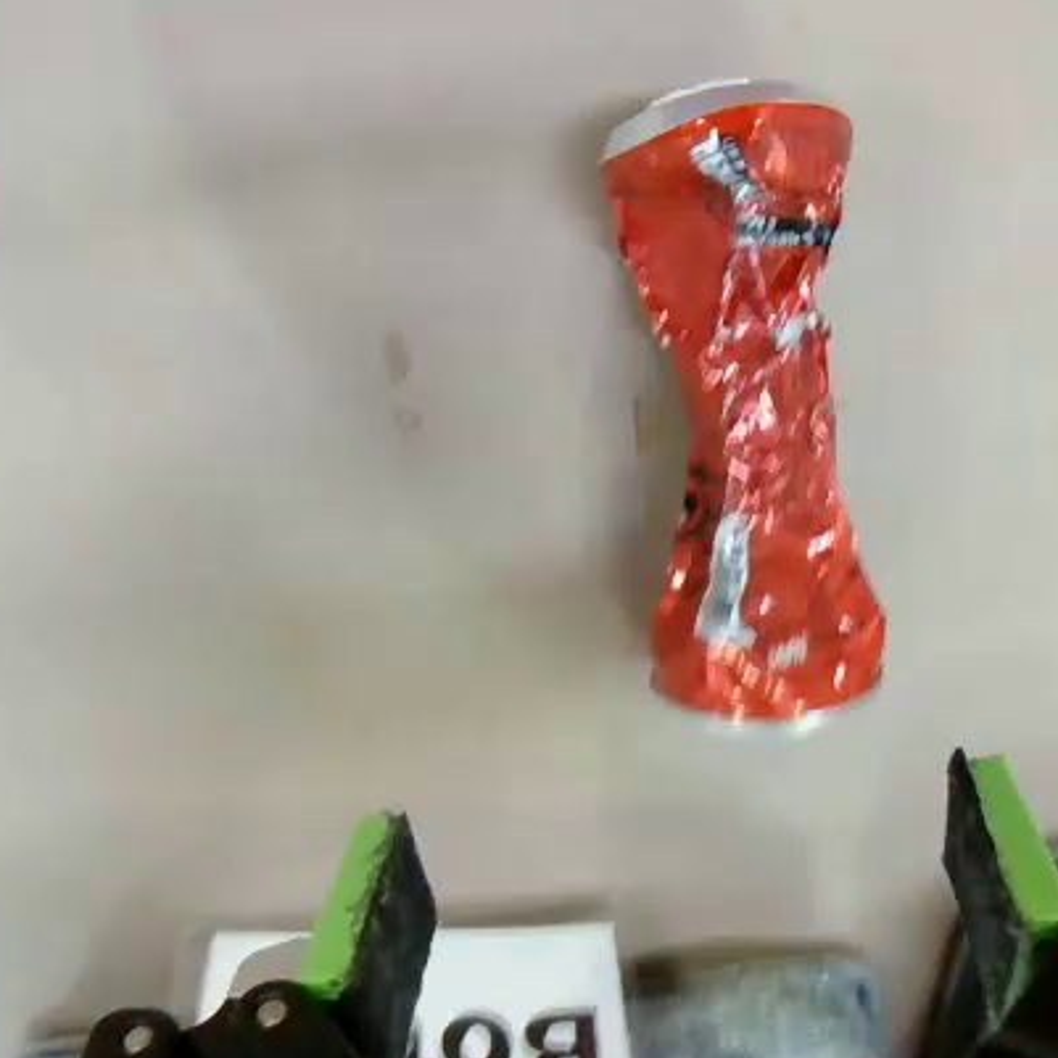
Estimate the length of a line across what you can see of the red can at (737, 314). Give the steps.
True size ≈ 12.6 cm
Opposite edges: (721, 83), (766, 720)
Size in pixels = sqrt((766 - 721)^2 + (720 - 83)^2) = 639 px
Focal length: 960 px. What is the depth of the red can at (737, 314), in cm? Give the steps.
Distance = focal length * true size / size in pixels = 960 * 12.6 / 639 = 18.9 cm
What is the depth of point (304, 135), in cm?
18.9
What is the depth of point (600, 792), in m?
0.243
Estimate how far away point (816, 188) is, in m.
0.166
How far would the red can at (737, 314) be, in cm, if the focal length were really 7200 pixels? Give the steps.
Distance = focal length * true size / size in pixels = 7200 * 12.6 / 639 = 142.0 cm
